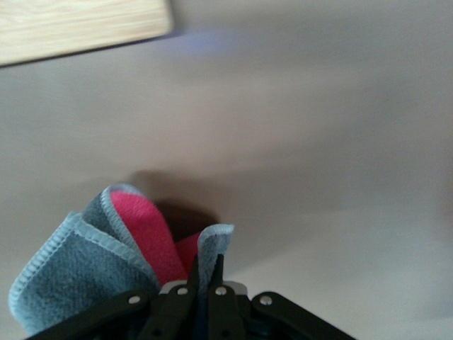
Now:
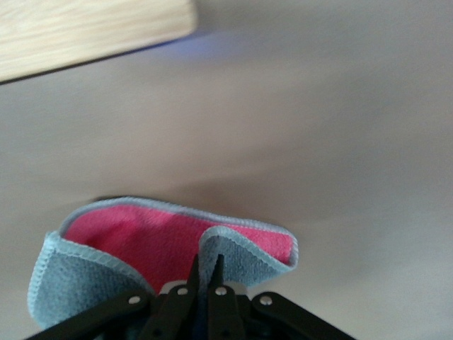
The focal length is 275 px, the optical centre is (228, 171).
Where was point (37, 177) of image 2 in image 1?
[30, 150]
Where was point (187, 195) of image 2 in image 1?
[162, 177]
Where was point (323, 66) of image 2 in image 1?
[286, 70]
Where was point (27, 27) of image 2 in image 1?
[23, 20]
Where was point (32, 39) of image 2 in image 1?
[28, 30]
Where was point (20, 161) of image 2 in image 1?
[16, 134]
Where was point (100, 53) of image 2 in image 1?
[85, 46]
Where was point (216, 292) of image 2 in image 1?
on the gripper
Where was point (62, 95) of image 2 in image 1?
[54, 80]
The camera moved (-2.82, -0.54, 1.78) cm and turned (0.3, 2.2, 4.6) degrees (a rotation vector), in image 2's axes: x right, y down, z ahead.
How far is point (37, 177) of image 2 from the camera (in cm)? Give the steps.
Match in image 1: (30, 150)
Lens distortion: small
With the camera's turn undone = (30, 150) rotated by (-0.3, -2.2, -4.6) degrees = (13, 168)
Parallax in x = 13 - 37 = -24 px
Pixels from centre = 13 - 228 = -215 px
Depth = (focal length * move right - pixels from centre * move ahead) / parallax = (275 * (-2.82) - (-215) * 1.78) / (-24) = (-775.5 - (-382.7)) / (-24) = -392.8 / (-24) = 16.4 cm
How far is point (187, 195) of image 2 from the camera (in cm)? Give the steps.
Match in image 1: (162, 177)
Lens distortion: small
With the camera's turn undone = (162, 177) rotated by (-0.3, -2.2, -4.6) degrees = (151, 184)
Parallax in x = 151 - 187 = -36 px
Pixels from centre = 151 - 228 = -77 px
Depth = (focal length * move right - pixels from centre * move ahead) / parallax = (275 * (-2.82) - (-77) * 1.78) / (-36) = (-775.5 - (-137.06)) / (-36) = -638.44 / (-36) = 17.7 cm
